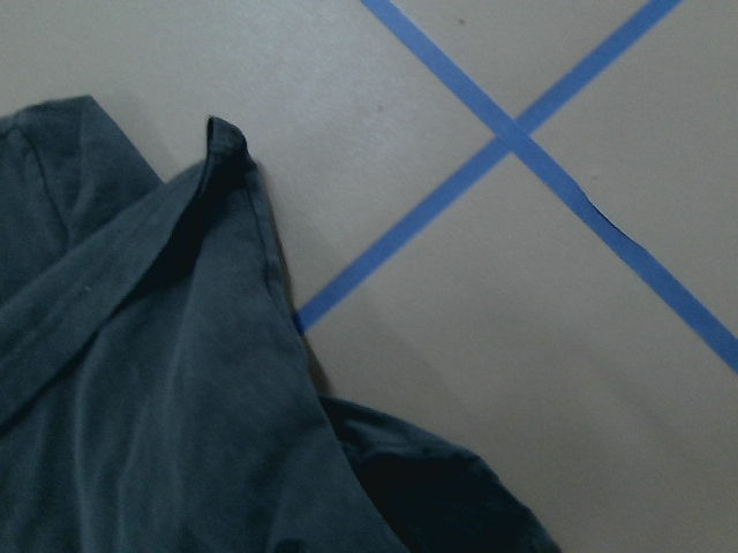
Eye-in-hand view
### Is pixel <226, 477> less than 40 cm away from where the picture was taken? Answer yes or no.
Yes.

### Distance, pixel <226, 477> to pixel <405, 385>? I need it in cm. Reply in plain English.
Taking depth into account, pixel <226, 477> and pixel <405, 385> are 8 cm apart.

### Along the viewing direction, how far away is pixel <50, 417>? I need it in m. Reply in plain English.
The distance from the camera to pixel <50, 417> is 0.24 m.

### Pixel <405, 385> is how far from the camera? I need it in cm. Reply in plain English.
Pixel <405, 385> is at a depth of 23 cm.

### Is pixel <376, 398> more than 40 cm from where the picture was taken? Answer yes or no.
No.

